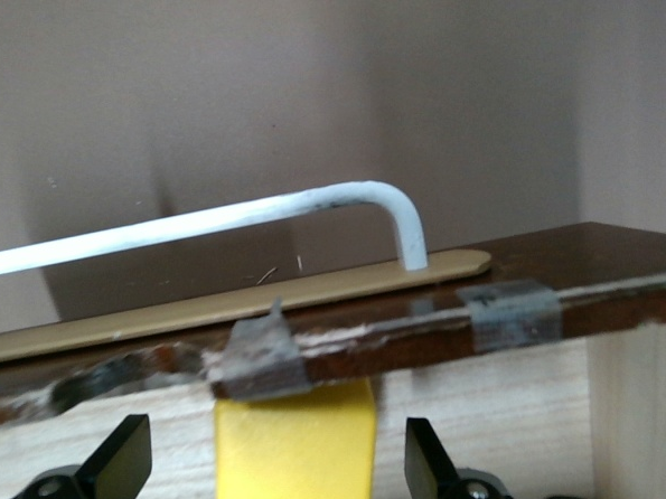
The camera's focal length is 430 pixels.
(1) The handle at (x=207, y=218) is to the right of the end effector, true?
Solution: no
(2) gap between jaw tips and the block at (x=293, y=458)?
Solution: I estimate 0.6 in.
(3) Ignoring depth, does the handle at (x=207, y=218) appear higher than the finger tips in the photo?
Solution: Yes.
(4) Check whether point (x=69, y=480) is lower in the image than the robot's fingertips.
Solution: Yes.
